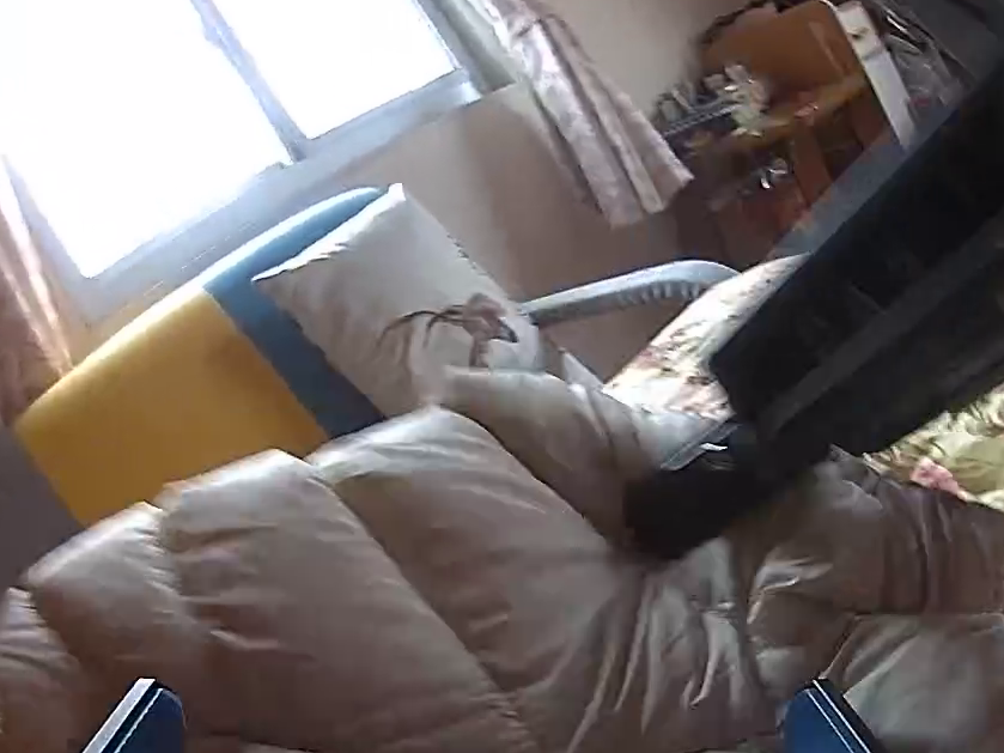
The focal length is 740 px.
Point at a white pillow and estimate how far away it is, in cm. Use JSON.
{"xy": [399, 309], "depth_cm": 106.8}
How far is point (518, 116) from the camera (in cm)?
163.4
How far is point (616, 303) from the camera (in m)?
1.054
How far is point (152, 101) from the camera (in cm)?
129.2
